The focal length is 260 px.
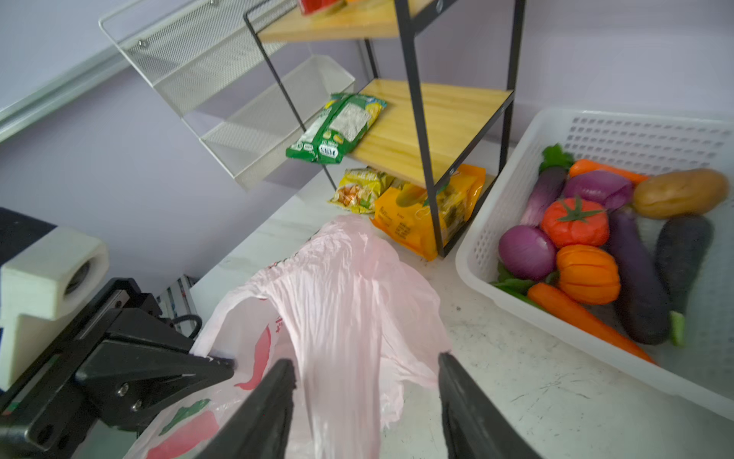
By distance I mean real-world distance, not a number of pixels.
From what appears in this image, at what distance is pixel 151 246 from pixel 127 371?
547 millimetres

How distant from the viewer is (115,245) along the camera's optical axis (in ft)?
1.772

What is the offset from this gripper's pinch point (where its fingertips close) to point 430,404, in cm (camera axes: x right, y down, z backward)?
(9.1, 17.5, -24.4)

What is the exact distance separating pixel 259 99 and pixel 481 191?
1.656 ft

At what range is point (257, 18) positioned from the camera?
36.6cm

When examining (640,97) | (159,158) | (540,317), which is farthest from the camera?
(159,158)

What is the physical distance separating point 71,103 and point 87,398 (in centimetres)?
49.2

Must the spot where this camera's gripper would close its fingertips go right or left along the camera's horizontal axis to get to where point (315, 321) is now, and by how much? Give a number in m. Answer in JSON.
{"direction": "left", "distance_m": 0.023}

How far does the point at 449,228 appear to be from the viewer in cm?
43.2

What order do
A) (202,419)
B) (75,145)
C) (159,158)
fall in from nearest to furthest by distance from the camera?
(202,419) → (75,145) → (159,158)

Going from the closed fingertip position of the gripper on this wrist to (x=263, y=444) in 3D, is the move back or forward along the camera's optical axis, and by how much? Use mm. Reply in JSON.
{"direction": "back", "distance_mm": 25}

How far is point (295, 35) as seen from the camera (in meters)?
0.308

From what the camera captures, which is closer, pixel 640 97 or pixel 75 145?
pixel 640 97

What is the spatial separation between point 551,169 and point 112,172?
2.598ft

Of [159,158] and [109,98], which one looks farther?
[159,158]

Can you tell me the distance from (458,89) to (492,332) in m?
0.357

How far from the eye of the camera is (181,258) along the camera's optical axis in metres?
0.634

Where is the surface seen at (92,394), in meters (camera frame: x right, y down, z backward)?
(-0.161, 0.096, -0.153)

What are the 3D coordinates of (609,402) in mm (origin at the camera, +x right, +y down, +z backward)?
(278, 190, -288)

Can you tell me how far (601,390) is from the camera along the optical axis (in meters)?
0.295

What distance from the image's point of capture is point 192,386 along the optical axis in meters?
0.181

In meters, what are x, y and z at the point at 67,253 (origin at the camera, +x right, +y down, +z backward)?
(-0.144, 0.015, -0.125)

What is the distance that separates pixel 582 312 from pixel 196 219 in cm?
73.9

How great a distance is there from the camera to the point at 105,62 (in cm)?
41.5

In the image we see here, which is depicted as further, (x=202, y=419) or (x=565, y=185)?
(x=565, y=185)

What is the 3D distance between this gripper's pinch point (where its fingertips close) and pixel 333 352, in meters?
0.032

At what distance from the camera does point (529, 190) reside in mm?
441
